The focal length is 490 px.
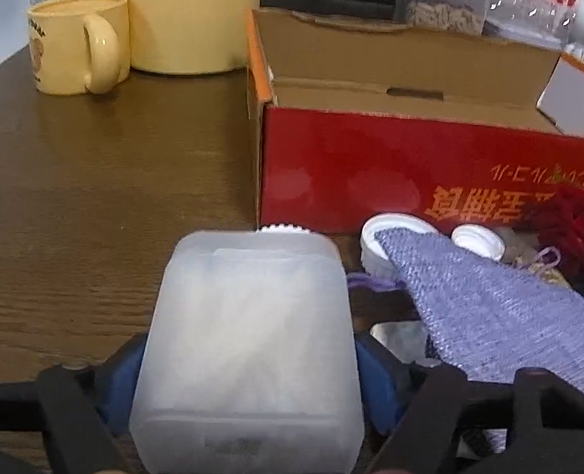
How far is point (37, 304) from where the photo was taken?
0.195m

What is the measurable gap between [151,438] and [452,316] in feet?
0.354

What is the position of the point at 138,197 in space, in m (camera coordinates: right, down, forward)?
(-0.088, -0.022, 0.267)

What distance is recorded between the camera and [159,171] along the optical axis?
0.292 metres

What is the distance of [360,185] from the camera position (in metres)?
0.232

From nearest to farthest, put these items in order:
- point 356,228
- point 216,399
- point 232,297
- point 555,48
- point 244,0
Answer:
point 216,399 → point 232,297 → point 356,228 → point 244,0 → point 555,48

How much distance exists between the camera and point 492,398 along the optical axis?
3.48 inches

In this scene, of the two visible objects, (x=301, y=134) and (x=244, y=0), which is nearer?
(x=301, y=134)

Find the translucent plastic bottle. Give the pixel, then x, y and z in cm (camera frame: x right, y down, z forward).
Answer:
[251, 348], at (-1.0, 2.9, 12.5)

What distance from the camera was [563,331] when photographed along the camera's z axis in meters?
0.168

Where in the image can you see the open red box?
(452, 173)

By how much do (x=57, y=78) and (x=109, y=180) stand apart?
169 mm

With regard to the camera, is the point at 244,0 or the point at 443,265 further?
the point at 244,0

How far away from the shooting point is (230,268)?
0.487ft

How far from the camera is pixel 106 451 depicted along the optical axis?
65 millimetres

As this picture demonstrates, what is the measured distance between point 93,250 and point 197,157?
10.8 cm

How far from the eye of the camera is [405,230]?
0.644ft

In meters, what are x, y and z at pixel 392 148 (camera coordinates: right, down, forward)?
(0.047, -0.041, 0.220)

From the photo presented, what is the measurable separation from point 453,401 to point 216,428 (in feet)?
0.174
